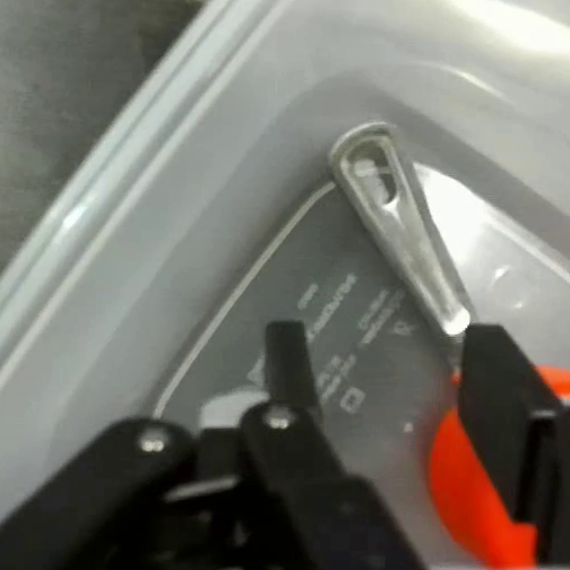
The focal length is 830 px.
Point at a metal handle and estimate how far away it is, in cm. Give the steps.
Position in the image: (402, 226)
Endpoints: (381, 252), (433, 220)
Span in the image = sqrt((433 - 381)**2 + (252 - 220)**2) = 61 px
True span ~ 1.5 cm
Distance from the camera = focal length * true span / span in the image = 830 * 1.5 / 61 = 20.4 cm
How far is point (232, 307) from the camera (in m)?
0.212
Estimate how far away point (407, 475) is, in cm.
21.4
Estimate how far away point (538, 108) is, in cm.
20.2
